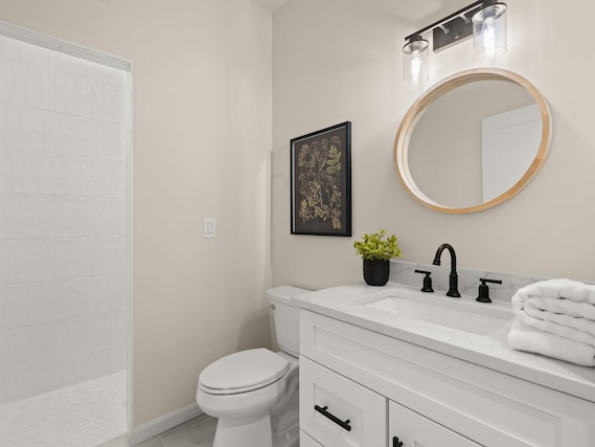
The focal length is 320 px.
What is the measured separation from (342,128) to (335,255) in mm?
700

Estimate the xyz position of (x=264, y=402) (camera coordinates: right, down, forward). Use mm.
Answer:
(-148, 784, 1382)

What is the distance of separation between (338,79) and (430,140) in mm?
670

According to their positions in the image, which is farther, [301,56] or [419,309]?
[301,56]

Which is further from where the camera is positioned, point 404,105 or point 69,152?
point 69,152

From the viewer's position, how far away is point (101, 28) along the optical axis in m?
1.53

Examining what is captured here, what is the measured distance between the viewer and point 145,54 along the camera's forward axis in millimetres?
1657

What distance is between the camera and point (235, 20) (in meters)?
2.03

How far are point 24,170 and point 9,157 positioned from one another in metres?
0.10

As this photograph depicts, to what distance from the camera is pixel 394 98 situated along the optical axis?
1487mm

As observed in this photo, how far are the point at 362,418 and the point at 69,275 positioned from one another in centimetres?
214

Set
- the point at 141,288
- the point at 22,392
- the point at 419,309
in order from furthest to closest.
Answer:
the point at 22,392
the point at 141,288
the point at 419,309

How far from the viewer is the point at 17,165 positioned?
6.38 ft

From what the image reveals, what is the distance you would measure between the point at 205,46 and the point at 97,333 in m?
2.12

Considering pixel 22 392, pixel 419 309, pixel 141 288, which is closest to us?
pixel 419 309

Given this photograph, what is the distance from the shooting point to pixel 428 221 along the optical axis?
138cm

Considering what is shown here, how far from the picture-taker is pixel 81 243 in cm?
219

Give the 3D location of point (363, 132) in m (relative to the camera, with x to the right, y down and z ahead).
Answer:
(0.34, -0.46, 1.62)

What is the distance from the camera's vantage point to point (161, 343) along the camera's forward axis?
1722mm

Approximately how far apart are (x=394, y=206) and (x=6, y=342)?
96.8 inches

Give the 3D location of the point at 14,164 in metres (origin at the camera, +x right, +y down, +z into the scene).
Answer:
(-1.79, -0.37, 1.94)

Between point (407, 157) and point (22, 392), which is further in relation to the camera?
point (22, 392)

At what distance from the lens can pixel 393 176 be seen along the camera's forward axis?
59.0 inches
